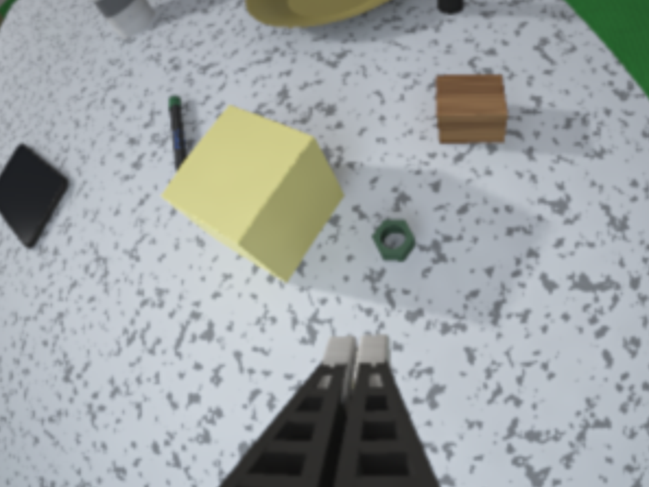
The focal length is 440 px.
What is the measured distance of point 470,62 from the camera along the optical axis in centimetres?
26.0

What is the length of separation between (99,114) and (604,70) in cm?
40.7

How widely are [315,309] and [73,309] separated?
0.621 feet

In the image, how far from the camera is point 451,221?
22.1 centimetres

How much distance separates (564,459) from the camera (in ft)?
0.526

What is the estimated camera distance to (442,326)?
20.2 cm

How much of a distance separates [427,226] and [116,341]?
0.674 ft

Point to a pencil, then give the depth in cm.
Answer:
(178,132), 29.5 cm

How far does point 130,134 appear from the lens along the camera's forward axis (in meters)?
0.329

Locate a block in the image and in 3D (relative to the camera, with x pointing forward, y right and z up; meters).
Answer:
(470, 108), at (0.213, 0.074, 0.073)

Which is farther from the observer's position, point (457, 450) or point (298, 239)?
point (298, 239)

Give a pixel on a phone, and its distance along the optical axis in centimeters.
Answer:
(27, 193), 34.2 centimeters

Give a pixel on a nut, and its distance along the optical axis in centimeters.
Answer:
(394, 230), 22.5 centimeters

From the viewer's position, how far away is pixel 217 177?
0.661 ft

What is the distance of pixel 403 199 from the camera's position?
234mm

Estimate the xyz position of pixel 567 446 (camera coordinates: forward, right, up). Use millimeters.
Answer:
(162, 110, -94)

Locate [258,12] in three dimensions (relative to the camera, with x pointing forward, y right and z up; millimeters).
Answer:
(315, -59, 184)

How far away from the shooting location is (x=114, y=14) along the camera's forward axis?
0.367 metres

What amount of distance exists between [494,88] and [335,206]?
10.9cm

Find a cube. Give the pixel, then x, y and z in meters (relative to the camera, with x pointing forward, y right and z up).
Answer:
(256,188), at (0.192, -0.030, 0.024)
